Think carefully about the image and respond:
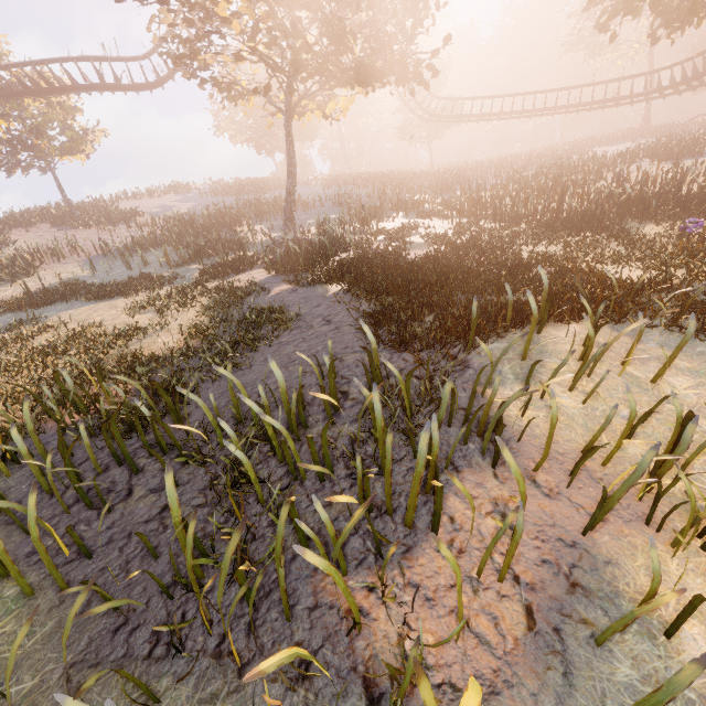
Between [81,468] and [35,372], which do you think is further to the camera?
[35,372]

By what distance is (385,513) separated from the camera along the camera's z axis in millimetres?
3355

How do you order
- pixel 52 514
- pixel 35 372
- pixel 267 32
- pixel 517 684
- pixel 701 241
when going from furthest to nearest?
pixel 267 32
pixel 701 241
pixel 35 372
pixel 52 514
pixel 517 684

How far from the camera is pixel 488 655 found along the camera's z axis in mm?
2373

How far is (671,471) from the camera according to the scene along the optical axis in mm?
4102

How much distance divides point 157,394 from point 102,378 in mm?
953

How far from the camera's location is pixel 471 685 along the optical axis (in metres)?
1.57

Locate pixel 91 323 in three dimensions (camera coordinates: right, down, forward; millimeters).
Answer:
(-7955, -888, 10719)

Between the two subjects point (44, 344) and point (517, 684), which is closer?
point (517, 684)

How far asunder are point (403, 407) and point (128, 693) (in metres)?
3.53

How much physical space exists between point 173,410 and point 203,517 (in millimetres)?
2000

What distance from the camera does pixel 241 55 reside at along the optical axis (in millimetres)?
12320

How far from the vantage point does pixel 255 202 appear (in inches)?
1072

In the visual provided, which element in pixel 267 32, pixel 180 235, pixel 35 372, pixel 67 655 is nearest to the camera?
pixel 67 655

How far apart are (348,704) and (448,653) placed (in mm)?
716

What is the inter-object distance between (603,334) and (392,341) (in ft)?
12.7

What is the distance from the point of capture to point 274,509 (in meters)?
3.38

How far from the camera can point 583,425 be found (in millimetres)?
4645

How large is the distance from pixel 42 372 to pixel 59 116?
3027 centimetres

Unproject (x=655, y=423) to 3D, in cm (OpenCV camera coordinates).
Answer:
(407, 94, 474)

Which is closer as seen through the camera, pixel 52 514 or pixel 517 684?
pixel 517 684

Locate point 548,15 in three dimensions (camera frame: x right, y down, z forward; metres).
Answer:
(37.82, -65.10, 68.19)

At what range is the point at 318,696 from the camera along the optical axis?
2221 mm
